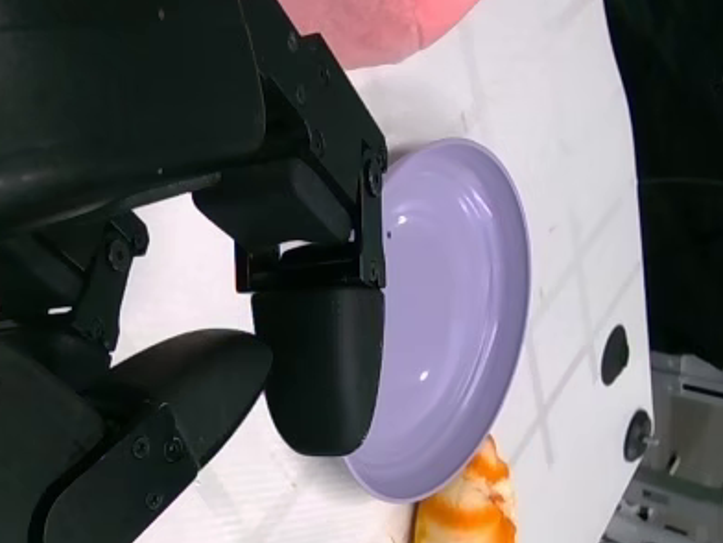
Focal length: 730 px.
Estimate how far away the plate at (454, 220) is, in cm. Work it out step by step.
Real size ≈ 20.2 cm
Edges: (422, 498), (470, 141)
Size in pixels = sqrt((470 - 422)^2 + (498 - 141)^2) = 360 px
Distance = focal length * real size / size in pixels = 730 * 20.2 / 360 = 41.0 cm
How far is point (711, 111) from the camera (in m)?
0.788
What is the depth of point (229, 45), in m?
0.089
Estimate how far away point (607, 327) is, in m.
0.653
